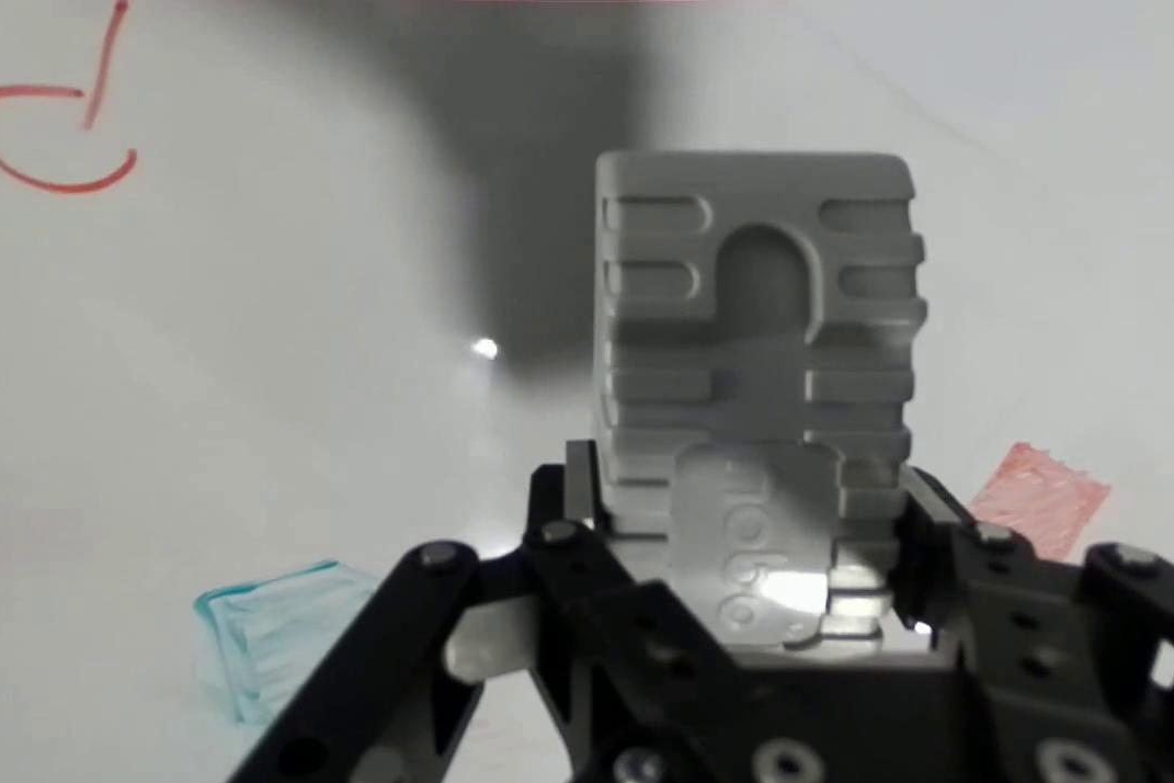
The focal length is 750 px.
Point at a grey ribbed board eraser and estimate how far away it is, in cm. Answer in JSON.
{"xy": [761, 248], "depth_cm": 13.2}
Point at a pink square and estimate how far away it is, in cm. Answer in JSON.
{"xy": [1038, 497], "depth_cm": 32.2}
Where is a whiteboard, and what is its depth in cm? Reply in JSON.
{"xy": [205, 409], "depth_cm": 24.5}
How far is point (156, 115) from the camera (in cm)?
21.8
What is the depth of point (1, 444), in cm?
23.6
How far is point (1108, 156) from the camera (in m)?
0.28
